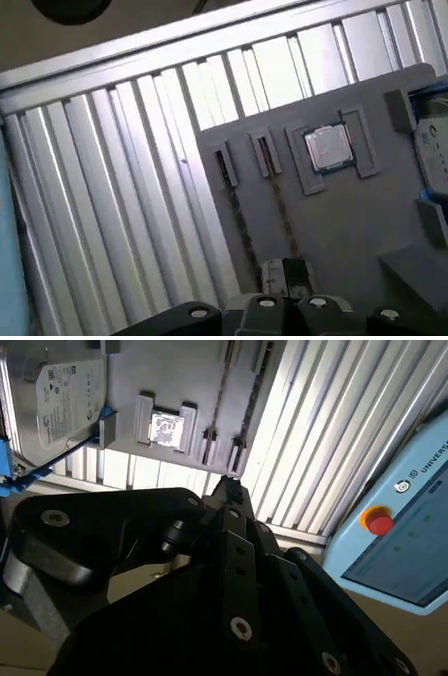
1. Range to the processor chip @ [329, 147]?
33.1 centimeters
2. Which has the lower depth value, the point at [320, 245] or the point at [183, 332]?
The point at [183, 332]
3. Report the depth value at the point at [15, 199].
36.5 centimeters
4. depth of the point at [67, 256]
36.9 centimeters
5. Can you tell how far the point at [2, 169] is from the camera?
33.6 centimeters
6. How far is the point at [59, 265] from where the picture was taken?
36.7 centimeters
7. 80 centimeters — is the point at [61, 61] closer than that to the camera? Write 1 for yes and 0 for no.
1
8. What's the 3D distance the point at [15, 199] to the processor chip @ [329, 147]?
26.7 centimeters
